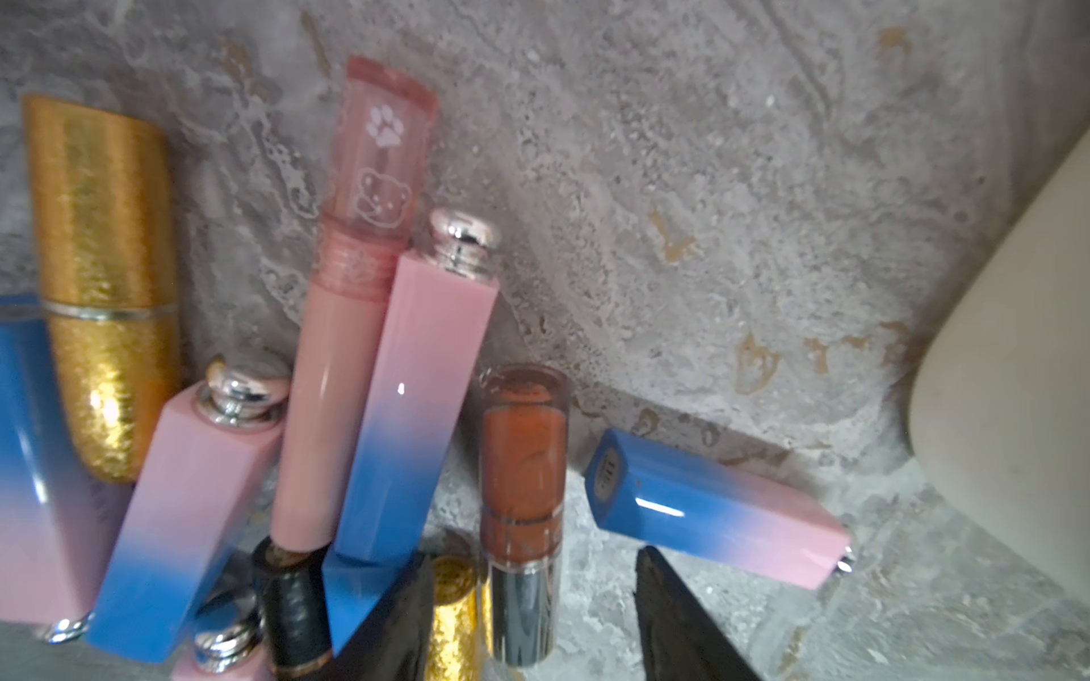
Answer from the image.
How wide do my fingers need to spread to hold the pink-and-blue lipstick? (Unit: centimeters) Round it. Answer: I'd put it at 2cm.
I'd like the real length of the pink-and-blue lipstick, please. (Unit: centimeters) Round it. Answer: 8cm end to end.
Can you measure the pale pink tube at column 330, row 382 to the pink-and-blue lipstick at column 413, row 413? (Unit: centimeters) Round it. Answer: I'd say 2cm.
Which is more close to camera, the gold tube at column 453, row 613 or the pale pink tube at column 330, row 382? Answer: The pale pink tube, by the look of it.
